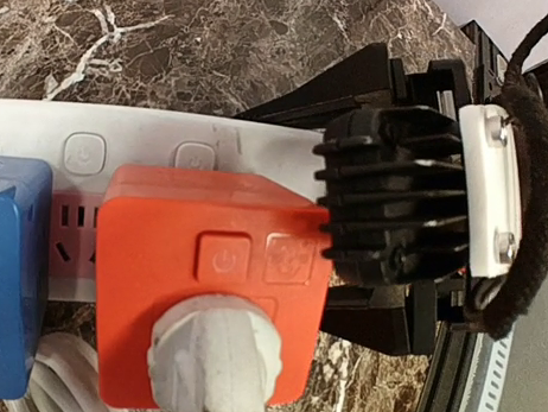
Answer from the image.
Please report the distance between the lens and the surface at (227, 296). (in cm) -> 9.4 centimetres.
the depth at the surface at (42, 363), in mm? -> 131 millimetres.
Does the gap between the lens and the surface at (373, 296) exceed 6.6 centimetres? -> Yes.
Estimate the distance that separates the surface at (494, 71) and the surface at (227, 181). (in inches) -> 22.8 inches.
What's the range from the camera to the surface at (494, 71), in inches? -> 21.2 inches.
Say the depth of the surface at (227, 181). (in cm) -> 11.9 centimetres.
